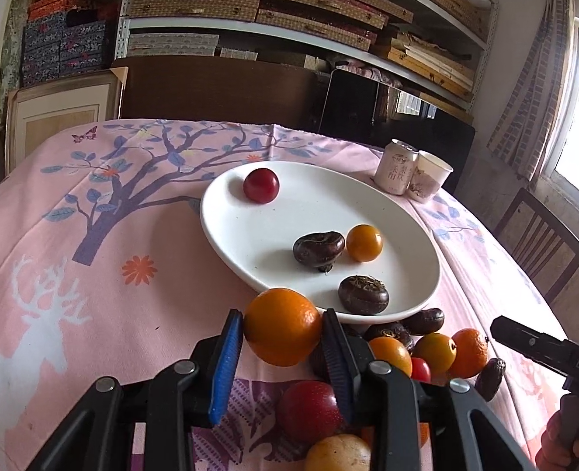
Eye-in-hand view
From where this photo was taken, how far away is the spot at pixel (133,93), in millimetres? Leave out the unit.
859
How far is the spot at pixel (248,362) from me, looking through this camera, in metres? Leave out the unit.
0.165
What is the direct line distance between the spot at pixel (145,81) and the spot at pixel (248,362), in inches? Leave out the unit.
45.1
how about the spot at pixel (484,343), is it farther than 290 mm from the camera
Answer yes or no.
no
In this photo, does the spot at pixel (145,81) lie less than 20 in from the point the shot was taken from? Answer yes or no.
no
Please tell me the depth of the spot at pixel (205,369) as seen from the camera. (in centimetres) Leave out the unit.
7.5
